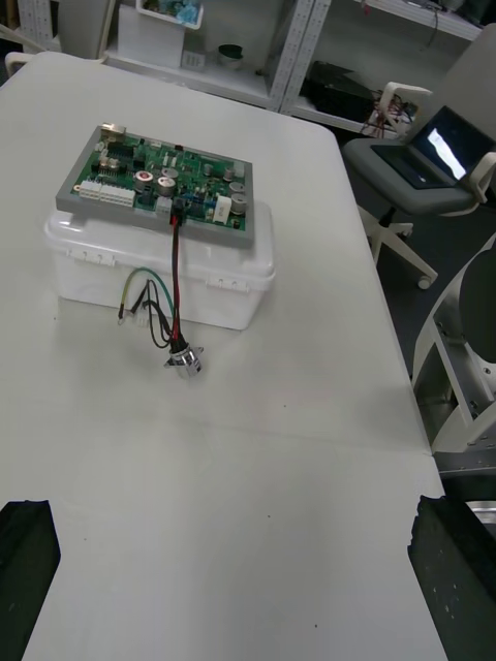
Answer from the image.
Input: Find how much deeper the socket at (183, 358) is than the surface at (473, 564) in this image. Use millimetres.
Output: Around 353 mm.
Input: Find how much deeper the surface at (414, 75) is than the surface at (53, 180) in this image. Use millimetres.
Output: Around 2267 mm.
Input: Find how much deeper the surface at (367, 226) is than the surface at (243, 380) in this image. Use millimetres.
Output: Around 1458 mm.
Input: Find the distance between the surface at (202, 185) and the camera. Use millimetres.
Output: Around 454 mm.
